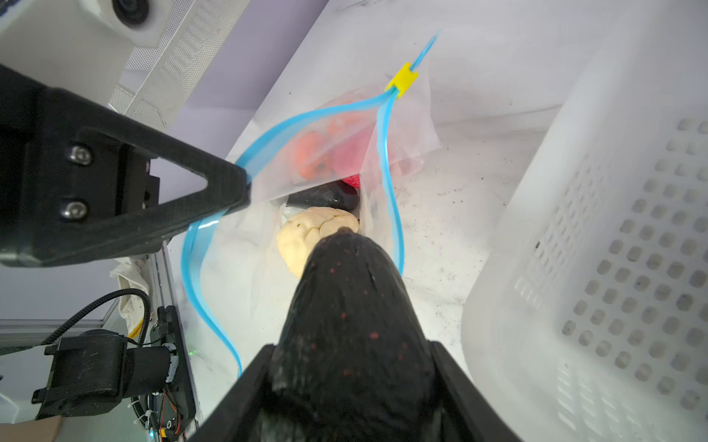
Between the long black toy at (352, 298) and the spot at pixel (149, 390), which is nearer the lens? Tell me briefly. Answer: Closer: the long black toy at (352, 298)
closer to camera: the spot at pixel (453, 290) or the spot at pixel (180, 339)? Tell me briefly. Answer: the spot at pixel (453, 290)
What's the camera depth reading for the spot at pixel (63, 97)? A rough figure will do. Answer in a sentence. Answer: The depth is 9 centimeters.
How far apart are the spot at pixel (471, 263) and the long black toy at (352, 298) in real space, point to point? A rough figure will do. Tell me briefly. Answer: Around 18 centimeters, point to point.
Estimate the distance that separates the spot at pixel (180, 339) and the spot at pixel (453, 290). A rough figure will do. Tell me briefly. Answer: Roughly 46 centimeters in a straight line.
distance camera the spot at pixel (401, 195)
A rough figure will do. Tell me briefly. Answer: Maybe 29 centimeters.
